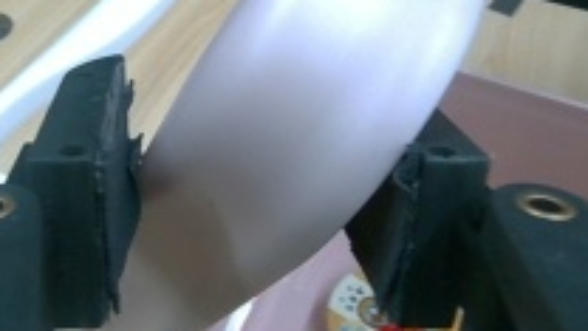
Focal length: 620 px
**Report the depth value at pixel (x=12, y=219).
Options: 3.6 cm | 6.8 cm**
6.8 cm

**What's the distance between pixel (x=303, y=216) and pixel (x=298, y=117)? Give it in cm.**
1.4 cm

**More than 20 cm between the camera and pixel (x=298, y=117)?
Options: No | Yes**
No

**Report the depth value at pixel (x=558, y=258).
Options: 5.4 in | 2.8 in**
2.8 in

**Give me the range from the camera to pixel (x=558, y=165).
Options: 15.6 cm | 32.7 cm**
32.7 cm

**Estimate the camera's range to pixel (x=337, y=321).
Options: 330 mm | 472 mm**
330 mm

